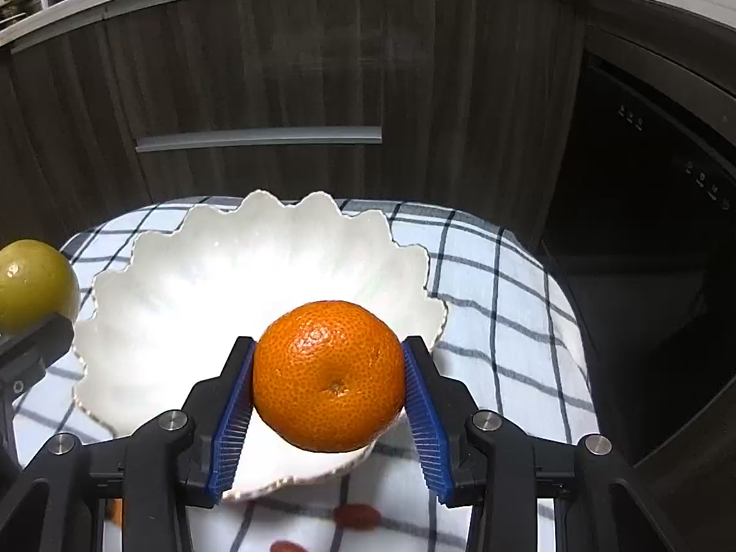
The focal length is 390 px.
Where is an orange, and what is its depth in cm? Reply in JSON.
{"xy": [328, 374], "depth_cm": 9.6}
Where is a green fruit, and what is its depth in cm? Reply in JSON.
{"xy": [30, 284], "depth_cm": 12.1}
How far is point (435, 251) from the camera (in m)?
0.396
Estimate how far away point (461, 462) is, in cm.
6.7
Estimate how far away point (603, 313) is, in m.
0.576
